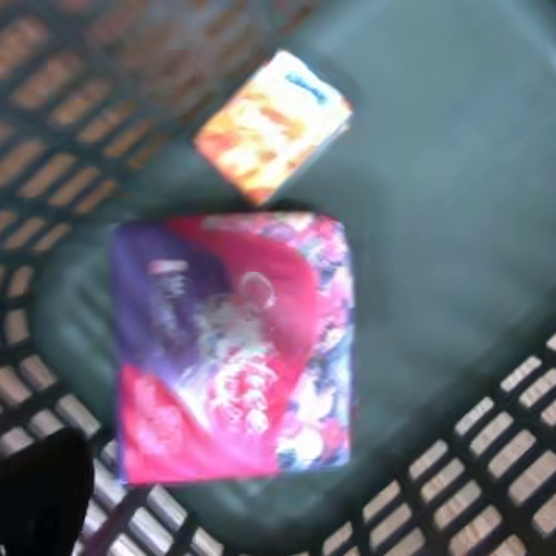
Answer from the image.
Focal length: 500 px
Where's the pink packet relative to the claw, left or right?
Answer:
Left.
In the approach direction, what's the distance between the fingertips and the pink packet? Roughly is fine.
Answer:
~13 cm.
